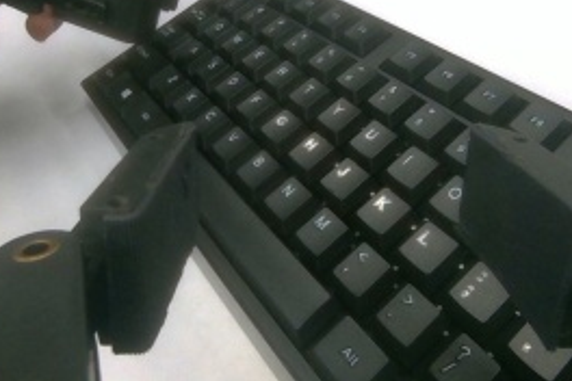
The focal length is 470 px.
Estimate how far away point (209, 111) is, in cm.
20.8
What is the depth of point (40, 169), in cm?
24.2
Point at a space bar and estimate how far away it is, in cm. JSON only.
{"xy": [293, 295], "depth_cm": 14.6}
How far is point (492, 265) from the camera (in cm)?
8.7
